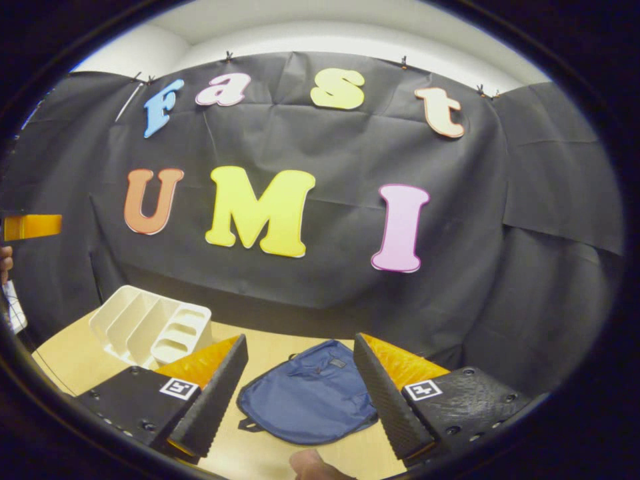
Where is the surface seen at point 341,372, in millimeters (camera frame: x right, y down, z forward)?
(67, 395, 484)

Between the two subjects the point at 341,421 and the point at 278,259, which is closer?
the point at 341,421

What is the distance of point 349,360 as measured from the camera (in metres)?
0.524

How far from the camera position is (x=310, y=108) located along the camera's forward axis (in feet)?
2.186

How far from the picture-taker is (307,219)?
67.6 centimetres

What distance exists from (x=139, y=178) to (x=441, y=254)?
120.2 centimetres

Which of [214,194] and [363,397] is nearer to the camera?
[363,397]

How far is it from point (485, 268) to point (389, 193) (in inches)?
18.90

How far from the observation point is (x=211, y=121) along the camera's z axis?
2.230 feet

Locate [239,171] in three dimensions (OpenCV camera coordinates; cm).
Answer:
(-27.0, -27.4, 68.6)

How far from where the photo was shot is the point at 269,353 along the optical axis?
0.612 metres

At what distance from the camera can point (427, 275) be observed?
650mm

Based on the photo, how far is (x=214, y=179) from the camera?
2.268 ft

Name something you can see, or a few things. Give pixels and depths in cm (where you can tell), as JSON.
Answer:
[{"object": "blue schoolbag", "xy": [309, 400], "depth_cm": 38.9}, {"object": "wooden table", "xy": [69, 354]}, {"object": "bookshelf", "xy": [149, 327], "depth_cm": 44.4}]

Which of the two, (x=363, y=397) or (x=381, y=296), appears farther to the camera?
(x=381, y=296)

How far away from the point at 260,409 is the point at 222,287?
1.594 feet

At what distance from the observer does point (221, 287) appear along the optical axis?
69.9 cm

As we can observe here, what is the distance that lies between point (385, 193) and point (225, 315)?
2.416 ft
